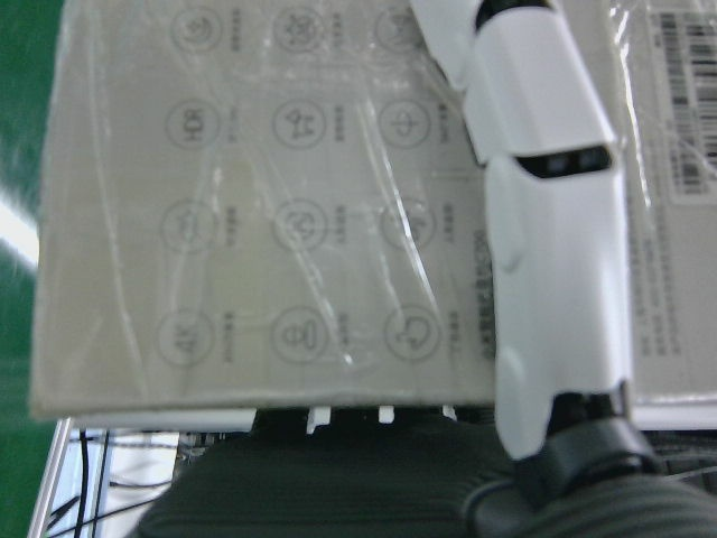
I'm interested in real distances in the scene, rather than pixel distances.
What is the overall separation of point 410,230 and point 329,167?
0.82 inches

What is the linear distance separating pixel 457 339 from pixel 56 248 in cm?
8.1

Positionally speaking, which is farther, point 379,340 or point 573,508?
point 379,340

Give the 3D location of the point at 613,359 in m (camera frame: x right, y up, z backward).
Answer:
(0.040, -0.014, -0.082)

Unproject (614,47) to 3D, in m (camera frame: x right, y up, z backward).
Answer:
(0.056, 0.049, -0.114)

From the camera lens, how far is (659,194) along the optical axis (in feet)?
0.354

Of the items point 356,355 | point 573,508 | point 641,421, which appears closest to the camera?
point 573,508

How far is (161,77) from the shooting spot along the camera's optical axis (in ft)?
0.360

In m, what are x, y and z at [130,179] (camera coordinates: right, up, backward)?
(-0.047, 0.019, -0.105)

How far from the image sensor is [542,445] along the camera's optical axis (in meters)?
0.084

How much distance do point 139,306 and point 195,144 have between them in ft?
0.114

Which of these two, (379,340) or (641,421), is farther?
(641,421)

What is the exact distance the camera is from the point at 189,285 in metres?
0.101

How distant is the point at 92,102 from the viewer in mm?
108

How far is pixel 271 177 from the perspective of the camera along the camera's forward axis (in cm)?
10.5

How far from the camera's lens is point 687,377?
102 mm

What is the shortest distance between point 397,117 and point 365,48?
0.68 inches

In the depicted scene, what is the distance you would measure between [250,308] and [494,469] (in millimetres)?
53

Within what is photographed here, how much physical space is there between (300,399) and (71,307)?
0.048 meters

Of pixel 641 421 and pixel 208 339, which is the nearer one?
pixel 208 339

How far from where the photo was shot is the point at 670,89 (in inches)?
4.43

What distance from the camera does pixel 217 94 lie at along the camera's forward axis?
0.358 ft

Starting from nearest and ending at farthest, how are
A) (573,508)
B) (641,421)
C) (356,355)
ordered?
1. (573,508)
2. (356,355)
3. (641,421)
